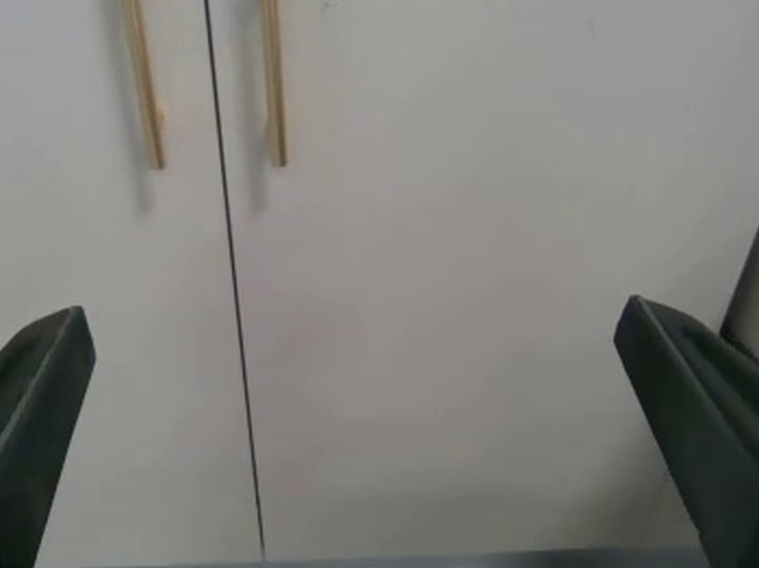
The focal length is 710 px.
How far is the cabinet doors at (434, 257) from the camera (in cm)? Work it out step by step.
True size ≈ 39.9 cm
Opposite edges: (237, 257), (744, 257)
Apparent size = 744 − 237 = 507 px
Distance = focal length × true size ÷ apparent size = 710 × 39.9 ÷ 507 = 55.9 cm
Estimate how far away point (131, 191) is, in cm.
49.7
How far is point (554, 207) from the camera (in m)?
0.520
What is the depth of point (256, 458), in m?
0.674
